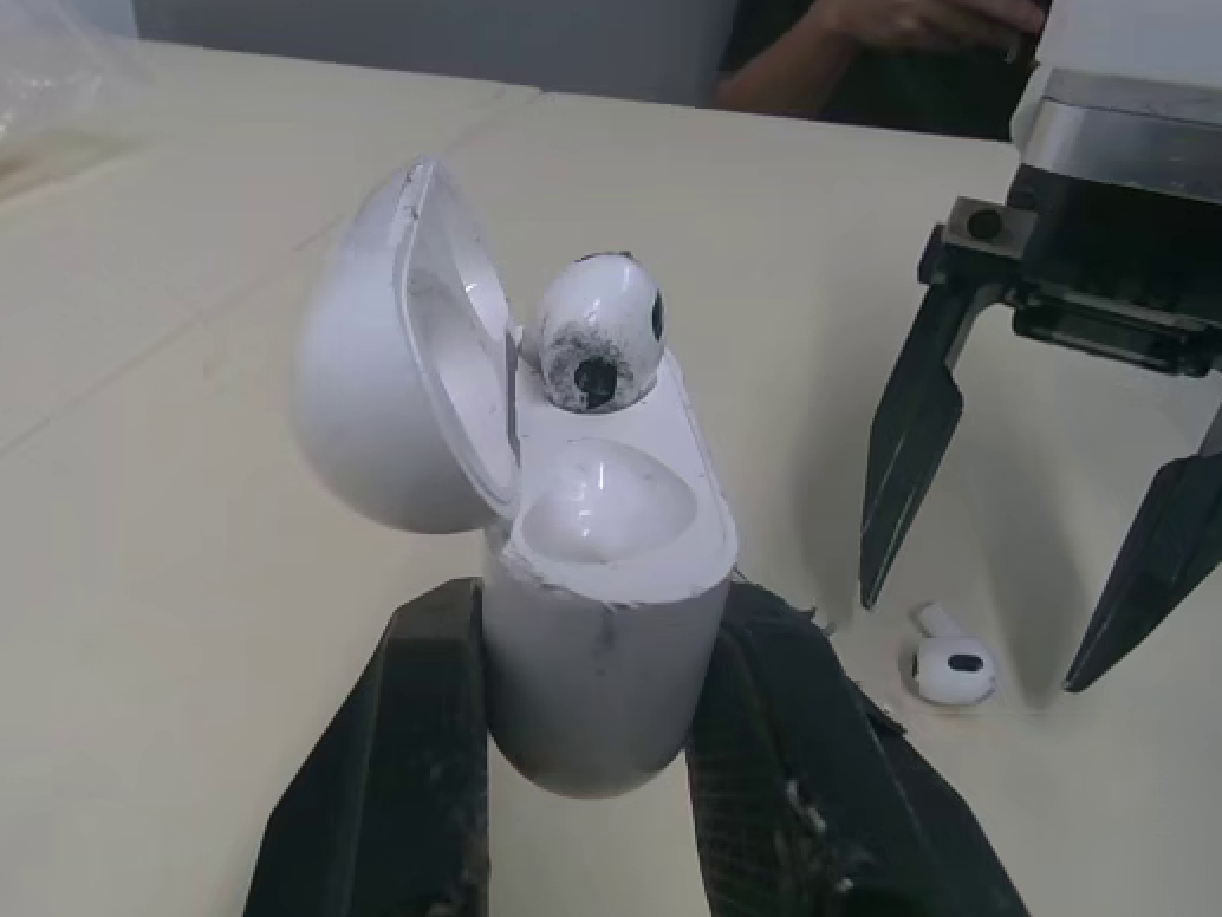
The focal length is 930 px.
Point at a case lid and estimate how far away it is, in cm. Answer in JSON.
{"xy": [407, 348], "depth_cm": 6.4}
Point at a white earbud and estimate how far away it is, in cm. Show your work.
Location: (956, 665)
Opposite edges: (915, 654), (989, 654)
Apparent span = 989 - 915 = 74 px
Physical span ≈ 1.6 cm
Depth = focal length · physical span / apparent span = 930 · 1.6 / 74 = 20.1 cm
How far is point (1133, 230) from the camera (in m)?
0.160
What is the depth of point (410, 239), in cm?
7.1
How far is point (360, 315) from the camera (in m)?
0.065
